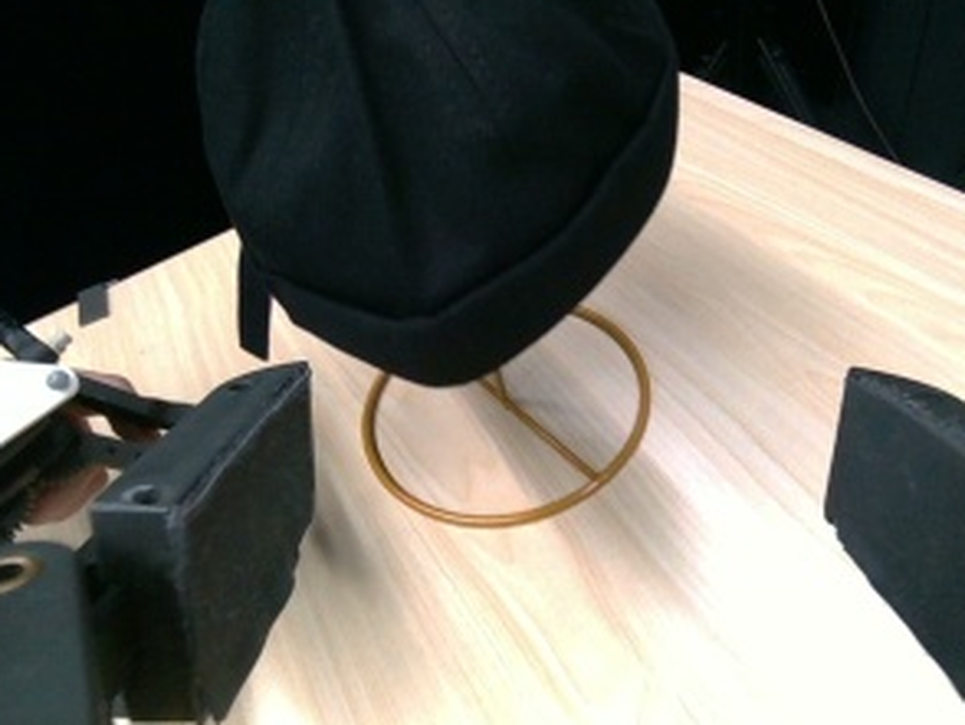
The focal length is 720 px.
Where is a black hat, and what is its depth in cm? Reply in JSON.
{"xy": [438, 93], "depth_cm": 19.6}
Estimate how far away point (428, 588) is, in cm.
32.7
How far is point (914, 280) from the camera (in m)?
0.396
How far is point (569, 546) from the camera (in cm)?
32.7
